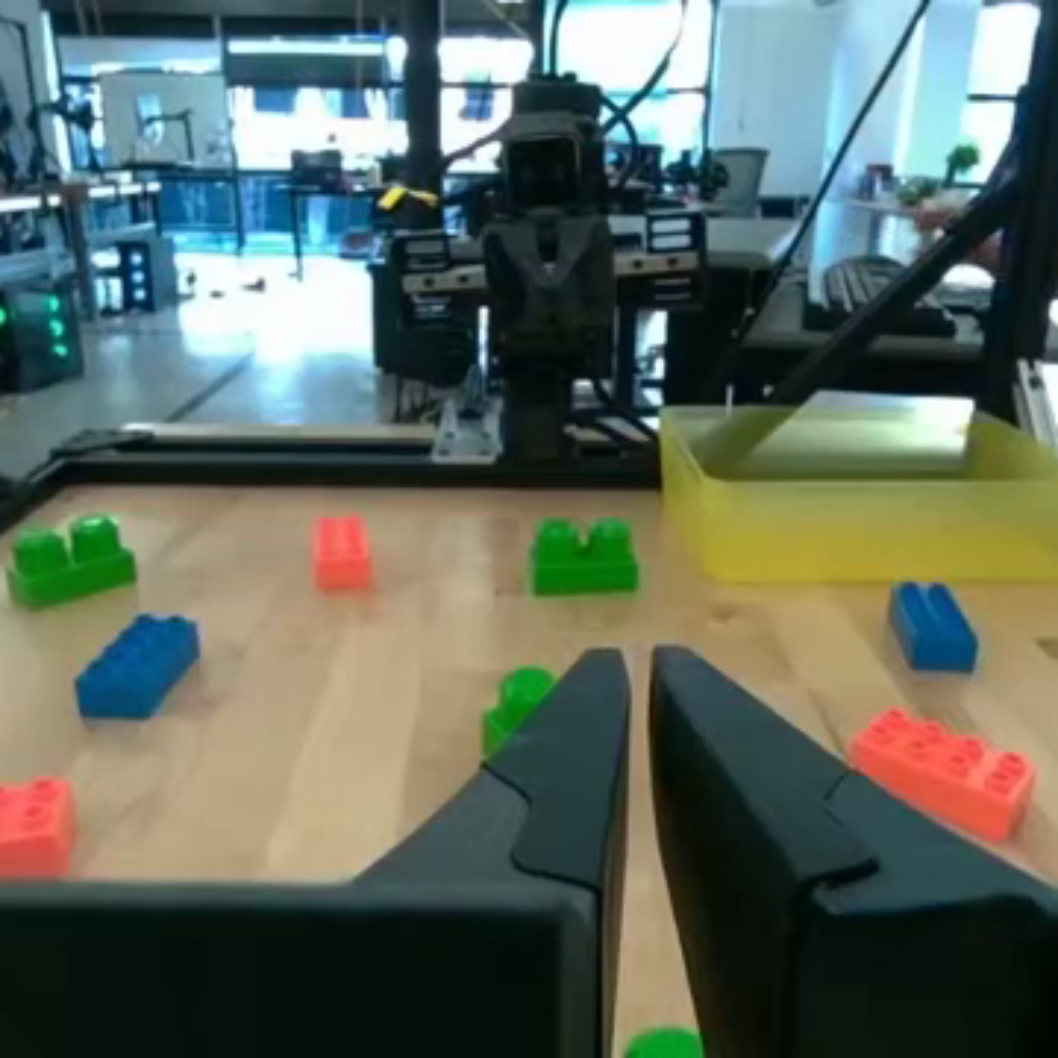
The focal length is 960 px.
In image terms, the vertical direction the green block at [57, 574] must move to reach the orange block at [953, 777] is down.
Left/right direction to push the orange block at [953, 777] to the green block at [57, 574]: left.
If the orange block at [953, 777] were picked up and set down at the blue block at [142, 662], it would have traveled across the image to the left.
